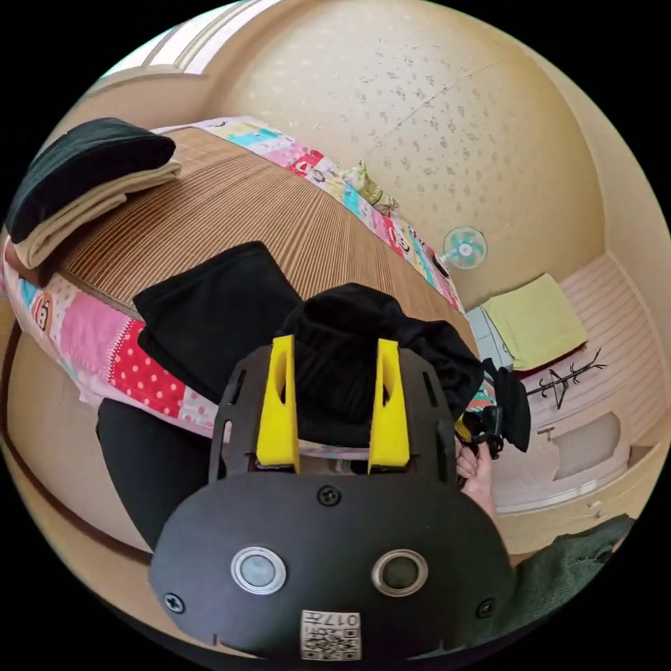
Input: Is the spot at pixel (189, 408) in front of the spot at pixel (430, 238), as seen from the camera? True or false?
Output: true
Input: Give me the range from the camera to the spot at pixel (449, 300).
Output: 121.3 centimetres
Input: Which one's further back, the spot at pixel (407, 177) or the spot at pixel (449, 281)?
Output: the spot at pixel (449, 281)
